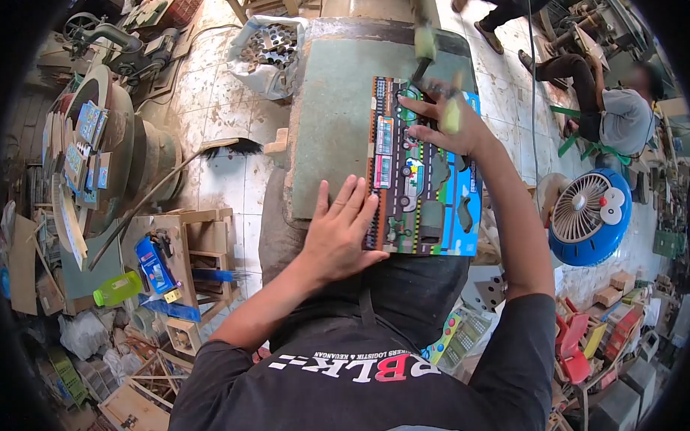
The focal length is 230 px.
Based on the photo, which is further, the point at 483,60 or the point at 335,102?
the point at 483,60

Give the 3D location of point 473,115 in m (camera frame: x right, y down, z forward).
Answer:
(0.212, -0.168, 0.316)

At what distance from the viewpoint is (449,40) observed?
36.7cm

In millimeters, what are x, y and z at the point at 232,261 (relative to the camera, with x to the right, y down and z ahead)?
(-597, 238, 1111)

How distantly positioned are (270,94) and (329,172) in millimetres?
584

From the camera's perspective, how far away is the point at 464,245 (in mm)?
370

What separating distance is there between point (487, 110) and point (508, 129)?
0.17 meters

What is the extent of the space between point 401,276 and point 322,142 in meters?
0.30

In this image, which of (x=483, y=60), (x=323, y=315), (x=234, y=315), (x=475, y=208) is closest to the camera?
(x=234, y=315)

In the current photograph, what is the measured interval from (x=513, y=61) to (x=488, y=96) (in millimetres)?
455

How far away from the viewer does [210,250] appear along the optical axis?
3.073ft

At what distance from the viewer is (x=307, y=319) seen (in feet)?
1.39

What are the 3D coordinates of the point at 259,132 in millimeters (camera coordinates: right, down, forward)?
(-425, -415, 1044)

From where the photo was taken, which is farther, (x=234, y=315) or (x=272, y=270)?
(x=272, y=270)

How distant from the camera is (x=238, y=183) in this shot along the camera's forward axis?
1.07m

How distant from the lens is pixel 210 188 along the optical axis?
108.3 centimetres

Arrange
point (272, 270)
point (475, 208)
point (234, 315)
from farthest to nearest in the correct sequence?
point (272, 270) → point (475, 208) → point (234, 315)

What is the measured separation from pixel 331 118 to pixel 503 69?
1.39 meters

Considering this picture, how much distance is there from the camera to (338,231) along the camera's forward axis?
336mm

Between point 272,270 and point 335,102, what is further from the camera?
point 272,270

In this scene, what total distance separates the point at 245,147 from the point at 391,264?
3.118ft

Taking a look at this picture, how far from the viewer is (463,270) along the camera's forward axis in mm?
454

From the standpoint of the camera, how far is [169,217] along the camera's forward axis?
589 millimetres
